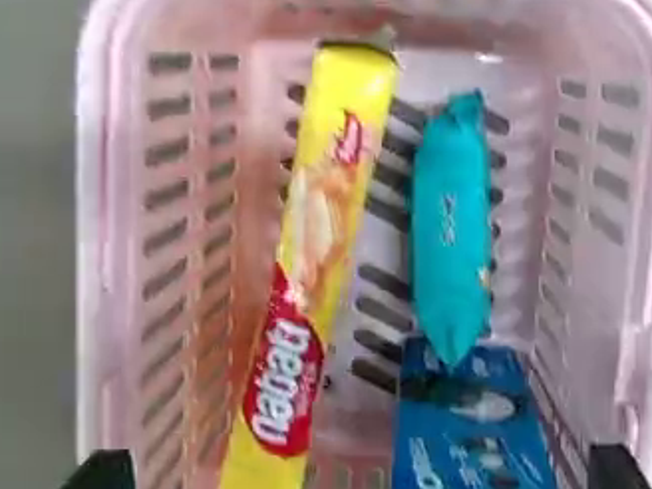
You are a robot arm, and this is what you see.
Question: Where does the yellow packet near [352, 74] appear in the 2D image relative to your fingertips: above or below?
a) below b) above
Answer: b

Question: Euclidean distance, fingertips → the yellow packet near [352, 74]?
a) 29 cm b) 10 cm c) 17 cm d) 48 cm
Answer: c

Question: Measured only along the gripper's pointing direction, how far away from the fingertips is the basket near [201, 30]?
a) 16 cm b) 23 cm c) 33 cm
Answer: a

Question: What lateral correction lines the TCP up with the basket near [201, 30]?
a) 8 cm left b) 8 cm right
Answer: a

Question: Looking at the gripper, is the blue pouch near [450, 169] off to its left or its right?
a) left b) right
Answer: b

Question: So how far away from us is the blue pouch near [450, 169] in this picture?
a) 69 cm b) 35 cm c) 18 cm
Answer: b

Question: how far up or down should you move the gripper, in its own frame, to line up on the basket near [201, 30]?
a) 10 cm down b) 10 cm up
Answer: b

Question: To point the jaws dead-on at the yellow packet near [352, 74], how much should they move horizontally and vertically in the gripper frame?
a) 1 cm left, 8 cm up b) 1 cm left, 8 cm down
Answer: a

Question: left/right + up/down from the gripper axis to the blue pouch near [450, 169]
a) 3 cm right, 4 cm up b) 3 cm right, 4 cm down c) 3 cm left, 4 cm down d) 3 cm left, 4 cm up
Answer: a

